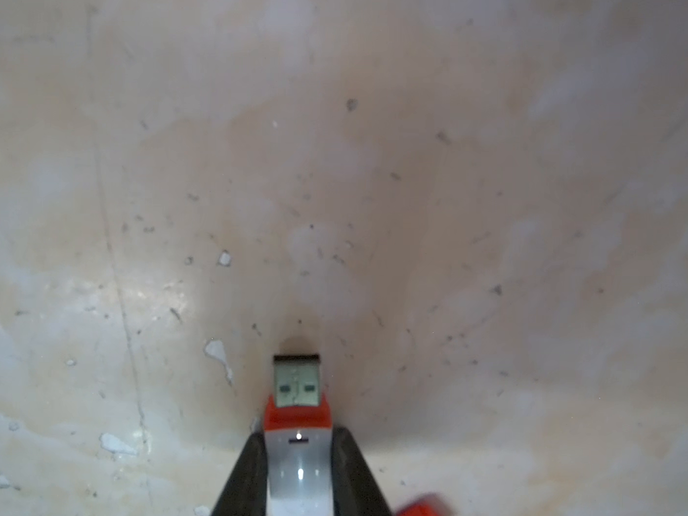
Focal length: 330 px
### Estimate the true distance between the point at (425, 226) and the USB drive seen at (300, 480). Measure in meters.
~0.073 m

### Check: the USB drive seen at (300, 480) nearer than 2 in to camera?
No

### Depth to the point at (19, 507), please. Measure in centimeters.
~9.2 cm

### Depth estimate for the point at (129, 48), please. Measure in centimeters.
~5.7 cm

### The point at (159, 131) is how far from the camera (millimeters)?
~63 mm

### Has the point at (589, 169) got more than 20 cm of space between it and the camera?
No

